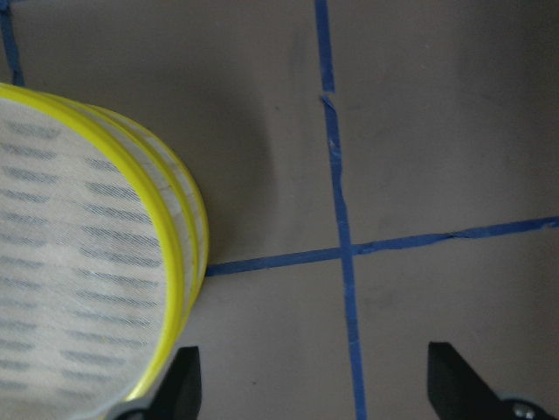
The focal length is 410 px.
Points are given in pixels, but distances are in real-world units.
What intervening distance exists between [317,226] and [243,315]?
102 mm

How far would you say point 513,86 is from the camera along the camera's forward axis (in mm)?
334

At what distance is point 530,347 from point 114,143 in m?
0.386

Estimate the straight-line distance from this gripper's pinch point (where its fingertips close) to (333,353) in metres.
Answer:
0.219

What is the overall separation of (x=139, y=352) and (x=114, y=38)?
0.236 metres

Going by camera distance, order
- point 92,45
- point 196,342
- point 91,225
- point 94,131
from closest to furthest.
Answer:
point 94,131 → point 91,225 → point 92,45 → point 196,342

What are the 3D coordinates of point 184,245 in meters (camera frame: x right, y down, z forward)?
(-0.058, 0.021, 0.245)

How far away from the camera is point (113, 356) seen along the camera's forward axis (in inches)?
10.37

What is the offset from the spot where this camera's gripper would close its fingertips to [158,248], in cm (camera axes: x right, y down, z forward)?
(-8.8, -3.4, 9.2)

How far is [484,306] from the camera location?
36.0 centimetres

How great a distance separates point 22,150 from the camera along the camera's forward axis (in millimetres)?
242

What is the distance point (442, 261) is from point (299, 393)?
0.572 ft

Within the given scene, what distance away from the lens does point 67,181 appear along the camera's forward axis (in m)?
0.246

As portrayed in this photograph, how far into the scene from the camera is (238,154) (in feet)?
1.097

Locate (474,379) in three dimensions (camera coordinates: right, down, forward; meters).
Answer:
(0.057, 0.050, 0.120)

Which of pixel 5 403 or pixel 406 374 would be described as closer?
pixel 5 403

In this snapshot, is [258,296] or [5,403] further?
[258,296]

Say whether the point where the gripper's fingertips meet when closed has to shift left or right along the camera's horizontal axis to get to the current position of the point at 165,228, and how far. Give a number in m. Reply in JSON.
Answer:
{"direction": "left", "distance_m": 0.074}

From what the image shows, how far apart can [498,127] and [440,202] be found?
78 millimetres

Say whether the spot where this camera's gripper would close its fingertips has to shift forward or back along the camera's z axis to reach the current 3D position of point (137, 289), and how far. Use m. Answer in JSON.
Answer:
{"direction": "forward", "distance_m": 0.097}

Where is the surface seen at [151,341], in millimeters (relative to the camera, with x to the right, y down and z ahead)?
(-83, 84, 261)

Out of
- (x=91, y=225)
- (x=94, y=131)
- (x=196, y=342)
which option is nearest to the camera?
(x=94, y=131)

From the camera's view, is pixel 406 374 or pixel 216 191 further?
pixel 406 374

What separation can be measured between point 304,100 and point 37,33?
0.215m

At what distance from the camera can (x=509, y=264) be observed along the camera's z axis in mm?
355

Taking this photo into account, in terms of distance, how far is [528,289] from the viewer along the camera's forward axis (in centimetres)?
35.9

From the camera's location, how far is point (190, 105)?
327mm
